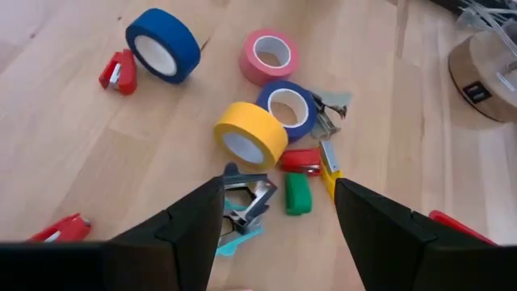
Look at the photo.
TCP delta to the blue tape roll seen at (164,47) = 86 mm left; 55 mm up; 130 mm forward
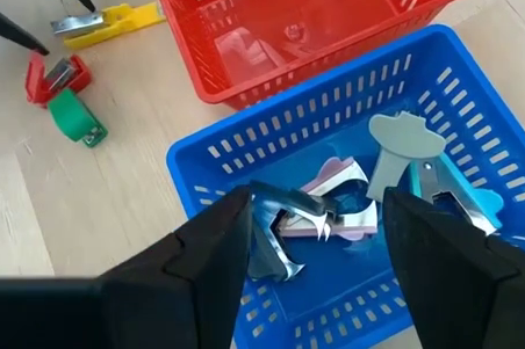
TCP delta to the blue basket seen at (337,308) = 18 mm right; 98 mm down; 58 mm forward
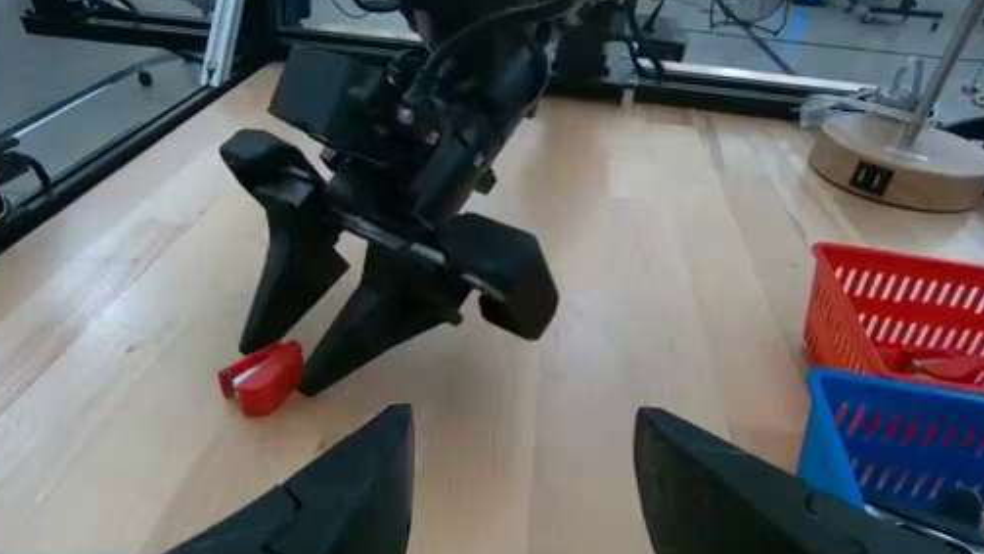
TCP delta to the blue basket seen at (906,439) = 169 mm right; 78 mm down; 129 mm forward
